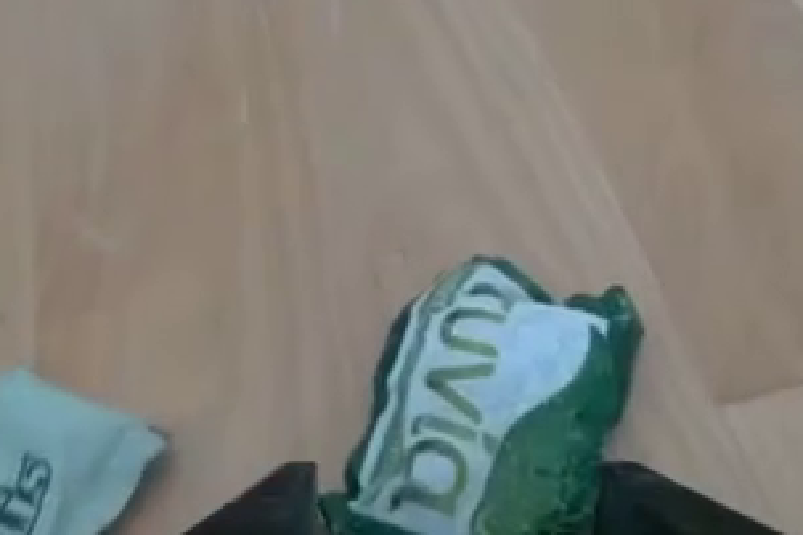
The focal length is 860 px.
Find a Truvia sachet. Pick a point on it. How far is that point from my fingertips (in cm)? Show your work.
Where the fingertips would meet: at (456, 497), depth ~ 10.9 cm
Truvia sachet: at (481, 430), depth ~ 11.2 cm
Ahead = object depth - fingertip depth = 11.2 - 10.9 = 0.3 cm
Right of the fingertips ~ 0.4 cm
Down from the fingertips ~ -0.8 cm
Distance = sqrt(ahead**2 + right**2 + down**2) = sqrt(0.3**2 + 0.4**2 + (-0.8)**2) = 0.9 cm
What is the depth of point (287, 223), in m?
0.14
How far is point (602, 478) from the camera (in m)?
0.11
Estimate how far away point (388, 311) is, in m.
0.13
